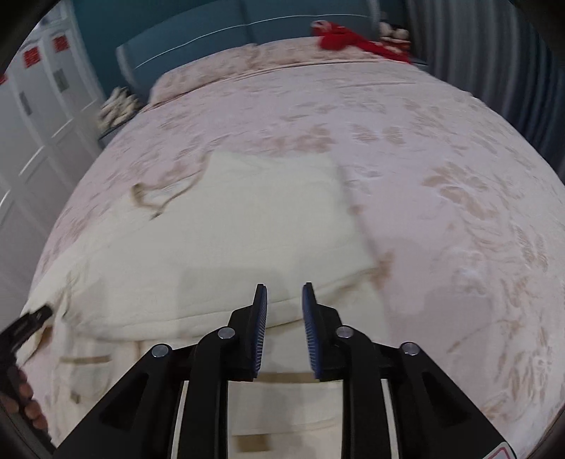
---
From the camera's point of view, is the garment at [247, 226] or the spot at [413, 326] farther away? The garment at [247, 226]
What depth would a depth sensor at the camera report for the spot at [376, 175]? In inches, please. 11.8 in
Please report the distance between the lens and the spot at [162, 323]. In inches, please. 7.8 in
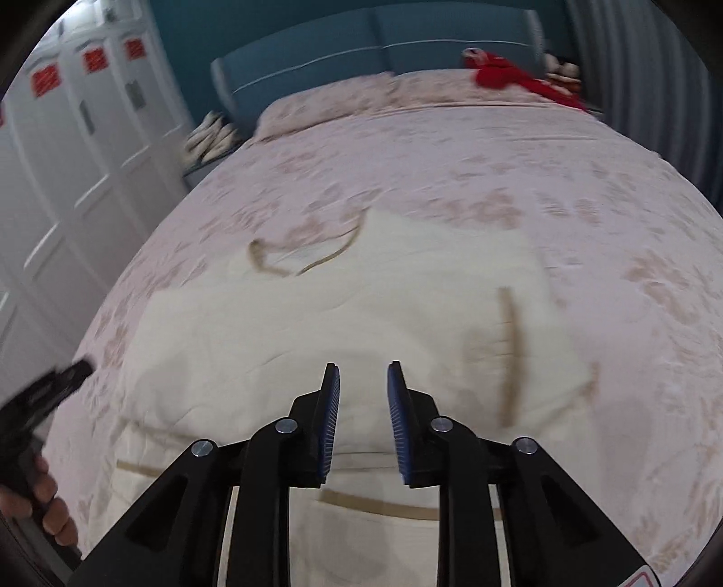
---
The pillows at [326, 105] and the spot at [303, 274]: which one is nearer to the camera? The spot at [303, 274]
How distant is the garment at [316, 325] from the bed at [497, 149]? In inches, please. 22.2 in
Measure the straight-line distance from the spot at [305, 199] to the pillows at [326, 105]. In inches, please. 32.6 in
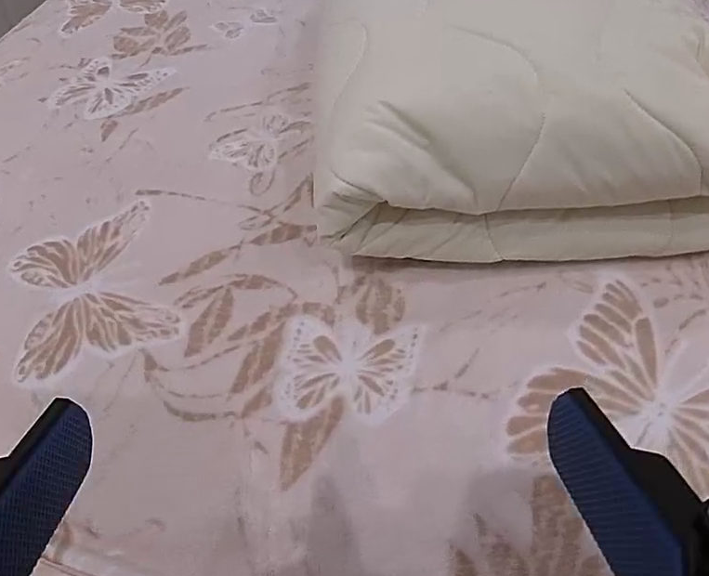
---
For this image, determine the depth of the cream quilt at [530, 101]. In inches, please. 9.6 in
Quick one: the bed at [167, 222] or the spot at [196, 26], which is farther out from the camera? The spot at [196, 26]
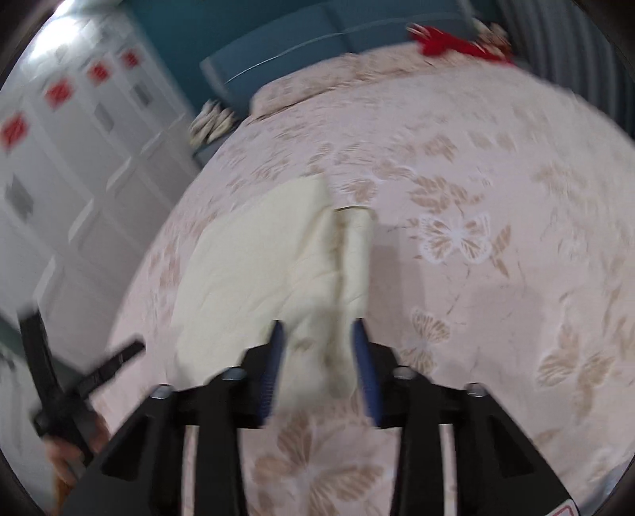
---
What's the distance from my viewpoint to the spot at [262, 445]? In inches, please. 8.9 in
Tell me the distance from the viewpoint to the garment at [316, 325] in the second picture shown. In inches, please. 10.6 in
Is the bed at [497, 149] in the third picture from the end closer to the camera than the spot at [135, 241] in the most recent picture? Yes
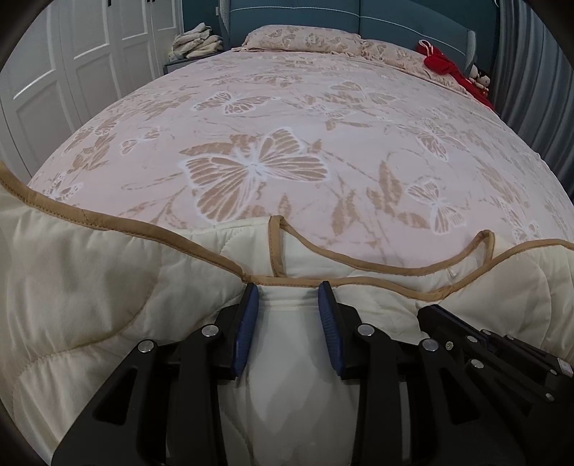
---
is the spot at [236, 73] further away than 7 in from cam Yes
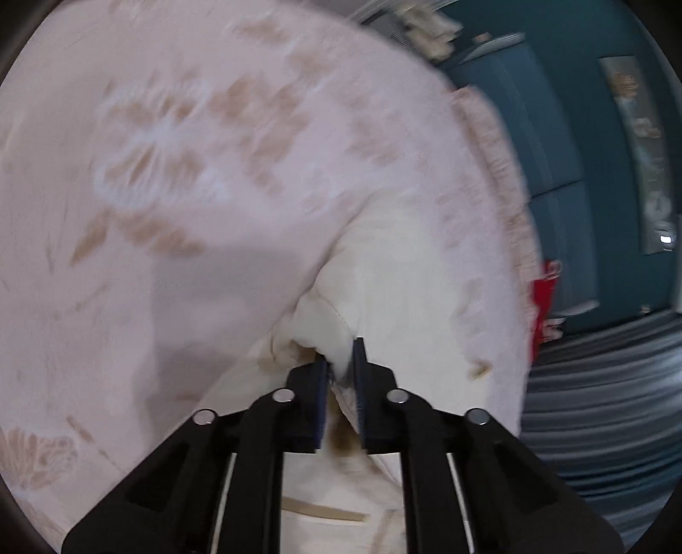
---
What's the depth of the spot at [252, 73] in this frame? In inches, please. 7.1 in
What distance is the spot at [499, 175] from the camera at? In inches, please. 39.3 in
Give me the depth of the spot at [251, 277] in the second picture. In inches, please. 13.8 in
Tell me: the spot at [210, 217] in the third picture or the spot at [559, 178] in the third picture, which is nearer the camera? The spot at [559, 178] in the third picture
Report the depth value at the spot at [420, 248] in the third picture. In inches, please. 11.3 in
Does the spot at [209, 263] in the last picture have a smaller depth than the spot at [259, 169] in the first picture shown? Yes
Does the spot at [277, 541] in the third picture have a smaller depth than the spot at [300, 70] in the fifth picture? Yes
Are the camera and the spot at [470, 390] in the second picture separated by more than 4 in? Yes
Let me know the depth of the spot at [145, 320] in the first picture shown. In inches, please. 7.9 in
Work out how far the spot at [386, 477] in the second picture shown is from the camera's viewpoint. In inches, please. 6.3 in
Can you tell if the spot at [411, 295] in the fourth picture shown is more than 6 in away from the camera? Yes
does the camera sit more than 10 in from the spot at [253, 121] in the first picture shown Yes
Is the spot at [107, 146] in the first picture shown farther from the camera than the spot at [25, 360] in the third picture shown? Yes
